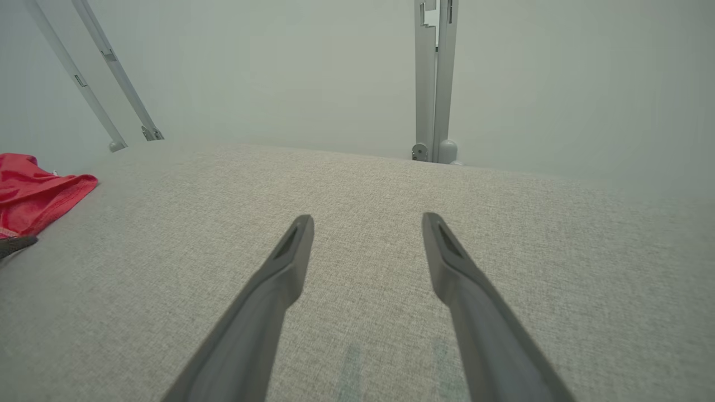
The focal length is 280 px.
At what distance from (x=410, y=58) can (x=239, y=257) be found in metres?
0.48

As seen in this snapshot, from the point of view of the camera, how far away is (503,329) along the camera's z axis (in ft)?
0.21

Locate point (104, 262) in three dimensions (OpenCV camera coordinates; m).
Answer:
(-0.228, 0.056, 0.239)

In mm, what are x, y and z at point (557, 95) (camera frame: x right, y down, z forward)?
(347, -182, 473)

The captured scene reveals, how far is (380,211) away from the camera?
250 millimetres

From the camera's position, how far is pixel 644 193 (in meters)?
0.24

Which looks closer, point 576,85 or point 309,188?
point 309,188

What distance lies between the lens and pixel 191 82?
2.638 ft

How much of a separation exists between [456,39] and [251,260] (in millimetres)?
503

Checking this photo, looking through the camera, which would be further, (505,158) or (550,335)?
(505,158)

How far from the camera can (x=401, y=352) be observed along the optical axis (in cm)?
15.1

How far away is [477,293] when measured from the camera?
7.5cm

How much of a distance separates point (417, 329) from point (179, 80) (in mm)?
976

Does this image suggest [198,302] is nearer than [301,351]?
No

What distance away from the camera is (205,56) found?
72.6 cm

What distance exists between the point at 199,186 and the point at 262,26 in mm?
468

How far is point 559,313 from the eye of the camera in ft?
0.52

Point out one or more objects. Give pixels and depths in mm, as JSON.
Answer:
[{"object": "grey metal post", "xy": [435, 84], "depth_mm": 547}, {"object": "pale wall", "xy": [558, 84], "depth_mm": 463}]
